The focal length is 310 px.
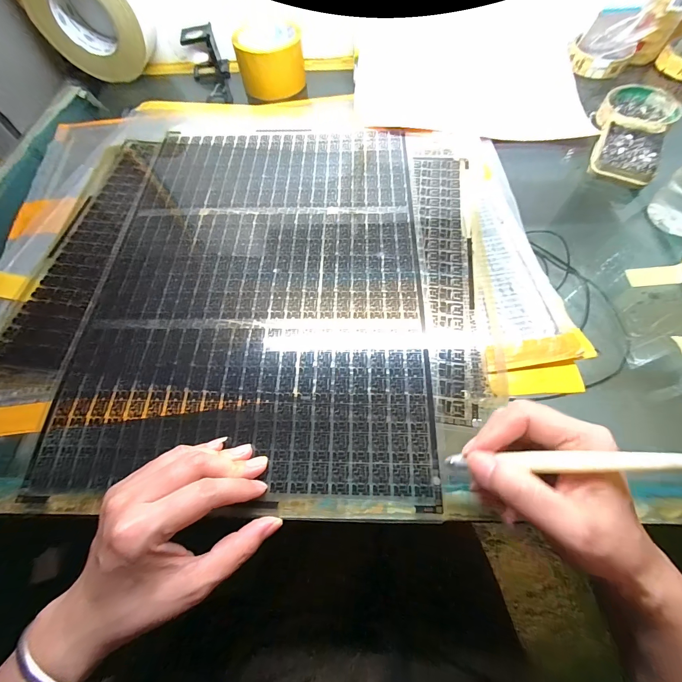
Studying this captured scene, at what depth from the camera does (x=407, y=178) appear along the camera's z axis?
0.359 meters

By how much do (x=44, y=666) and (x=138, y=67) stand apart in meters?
0.688

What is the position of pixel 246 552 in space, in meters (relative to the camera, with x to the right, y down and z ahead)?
(-0.061, 0.137, 0.202)

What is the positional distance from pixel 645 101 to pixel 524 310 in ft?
1.287

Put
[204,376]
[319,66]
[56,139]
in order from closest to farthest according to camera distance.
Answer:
[204,376] < [56,139] < [319,66]

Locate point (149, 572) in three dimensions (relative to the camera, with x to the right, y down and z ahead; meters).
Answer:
(-0.107, 0.130, 0.175)

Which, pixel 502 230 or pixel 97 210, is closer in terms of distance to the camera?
pixel 502 230

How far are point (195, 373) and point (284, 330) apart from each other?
3.21 inches

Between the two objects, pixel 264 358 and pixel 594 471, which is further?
pixel 264 358

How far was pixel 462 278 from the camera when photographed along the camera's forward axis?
29.5 centimetres

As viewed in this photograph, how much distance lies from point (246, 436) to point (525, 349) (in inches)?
9.36

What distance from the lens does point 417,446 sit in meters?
0.235

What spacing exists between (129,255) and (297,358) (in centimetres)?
21.7

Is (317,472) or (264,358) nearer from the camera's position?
(317,472)

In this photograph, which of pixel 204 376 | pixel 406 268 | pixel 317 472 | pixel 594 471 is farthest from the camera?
pixel 406 268

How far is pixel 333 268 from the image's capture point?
1.000ft

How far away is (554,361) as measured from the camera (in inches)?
10.06

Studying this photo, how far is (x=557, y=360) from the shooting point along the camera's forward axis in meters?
0.255

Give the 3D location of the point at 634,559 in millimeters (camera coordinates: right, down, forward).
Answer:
(146, 108, 155)

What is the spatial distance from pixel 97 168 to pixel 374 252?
369 mm

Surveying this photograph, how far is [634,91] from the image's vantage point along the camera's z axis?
0.410 meters

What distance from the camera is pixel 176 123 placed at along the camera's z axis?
1.429 ft

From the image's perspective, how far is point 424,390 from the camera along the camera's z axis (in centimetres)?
25.0
